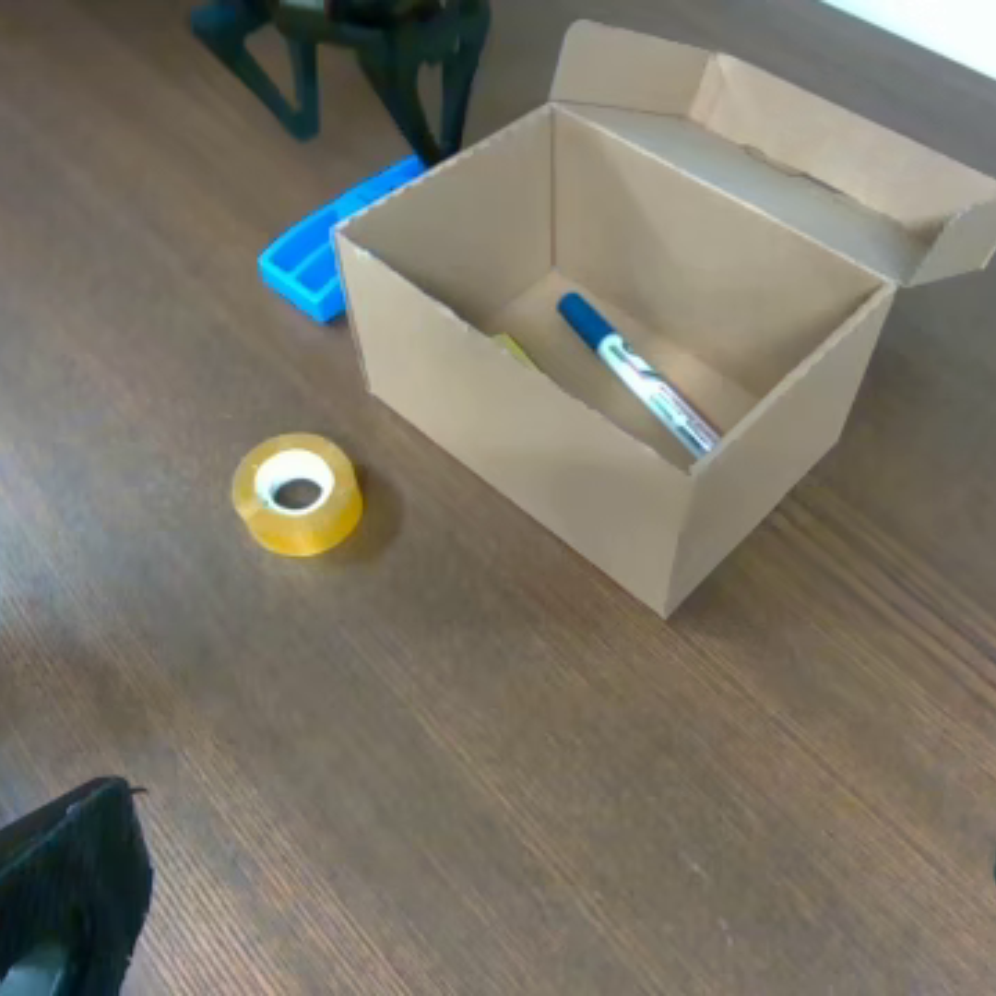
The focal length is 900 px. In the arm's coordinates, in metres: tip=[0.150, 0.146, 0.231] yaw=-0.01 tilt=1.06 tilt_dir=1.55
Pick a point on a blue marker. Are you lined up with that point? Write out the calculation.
Blue marker: pixel (640, 377)
Going straight down, the gripper lands: below the image
Gap right in the image ≈ 0.032 m
Gap up in the image ≈ 0.283 m
Image right, in the arm's axes = (cos(yaw), sin(yaw)) = (cos(-0.01), sin(-0.01)) = (1.000, -0.010)
Image up, in the arm's axes = (-sin(yaw), cos(yaw)) = (0.010, 1.000)
Move = gap right × image right + gap up × image up = 0.032 × (1.000, -0.010) + 0.283 × (0.010, 1.000) = (0.035, 0.283) m
Goal = tip + move = (0.150, 0.146) + (0.035, 0.283) = (0.185, 0.429) m
Distance to move = √(0.035² + 0.283²) = 0.285 m
Lined up (within 0.02 m)? 0.285 ≥ 0.02, so no
